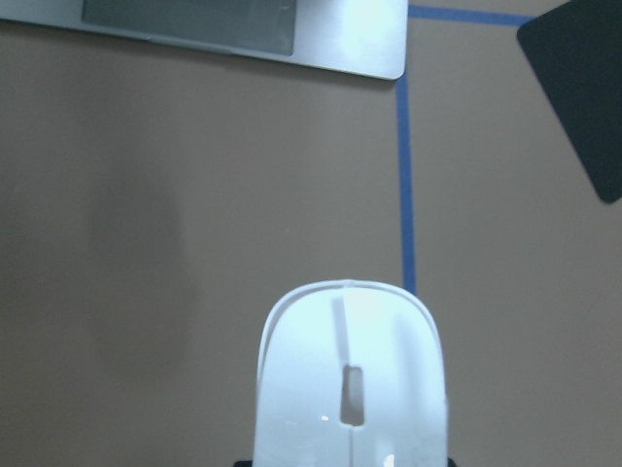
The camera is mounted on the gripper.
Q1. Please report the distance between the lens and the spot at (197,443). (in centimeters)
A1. The range from the camera to the spot at (197,443) is 29.1 cm.

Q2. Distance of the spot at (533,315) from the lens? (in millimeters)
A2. The spot at (533,315) lies at roughly 349 mm from the camera.

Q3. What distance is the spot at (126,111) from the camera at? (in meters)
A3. The spot at (126,111) has a depth from the camera of 0.298 m.

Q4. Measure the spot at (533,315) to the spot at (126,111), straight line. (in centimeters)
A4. The Euclidean distance from the spot at (533,315) to the spot at (126,111) measures 33.1 cm.

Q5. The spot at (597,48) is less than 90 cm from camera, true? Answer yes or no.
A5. yes

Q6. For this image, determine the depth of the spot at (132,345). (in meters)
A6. Relative to the camera, the spot at (132,345) sits at a depth of 0.287 m.

